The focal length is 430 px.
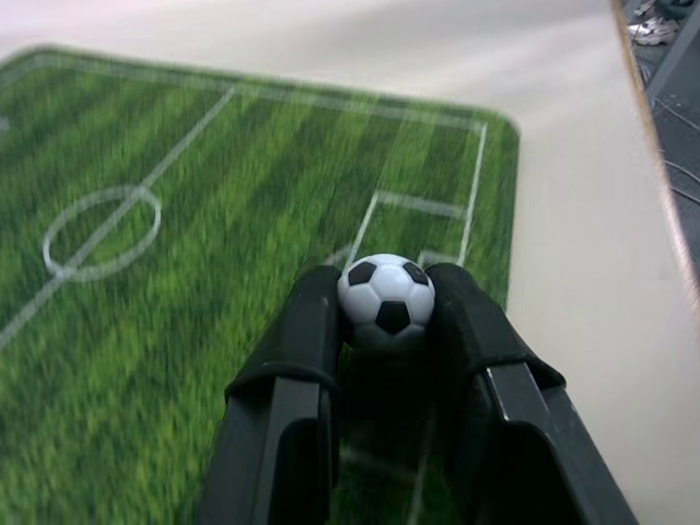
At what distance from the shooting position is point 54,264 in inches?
4.66

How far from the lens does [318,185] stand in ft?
0.44

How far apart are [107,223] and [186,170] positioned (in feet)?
0.10

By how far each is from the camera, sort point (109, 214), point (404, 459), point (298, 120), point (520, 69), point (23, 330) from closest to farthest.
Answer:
1. point (404, 459)
2. point (23, 330)
3. point (109, 214)
4. point (298, 120)
5. point (520, 69)

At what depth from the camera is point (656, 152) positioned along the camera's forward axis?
14.5cm

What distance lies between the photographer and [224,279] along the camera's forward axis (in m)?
0.11

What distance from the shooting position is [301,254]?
116 millimetres

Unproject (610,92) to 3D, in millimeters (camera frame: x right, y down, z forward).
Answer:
(104, -68, 170)

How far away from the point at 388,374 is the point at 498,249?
0.05 meters

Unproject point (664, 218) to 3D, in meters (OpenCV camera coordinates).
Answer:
(0.091, -0.013, 0.124)

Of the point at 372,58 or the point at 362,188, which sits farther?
the point at 372,58

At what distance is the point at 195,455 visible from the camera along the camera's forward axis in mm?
83

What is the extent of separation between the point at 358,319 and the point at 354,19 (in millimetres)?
200

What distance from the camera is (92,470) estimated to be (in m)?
0.08

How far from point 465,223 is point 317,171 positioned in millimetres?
50

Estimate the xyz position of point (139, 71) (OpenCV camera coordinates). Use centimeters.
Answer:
(-9.6, -8.8, 19.5)

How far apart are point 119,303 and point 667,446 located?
12.5 cm

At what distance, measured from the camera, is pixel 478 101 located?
168 millimetres

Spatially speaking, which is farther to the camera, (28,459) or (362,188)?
(362,188)

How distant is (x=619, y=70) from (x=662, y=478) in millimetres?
169

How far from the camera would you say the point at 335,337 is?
0.07m

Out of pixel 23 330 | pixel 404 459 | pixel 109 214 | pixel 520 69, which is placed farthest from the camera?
pixel 520 69

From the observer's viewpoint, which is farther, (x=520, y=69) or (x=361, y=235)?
(x=520, y=69)
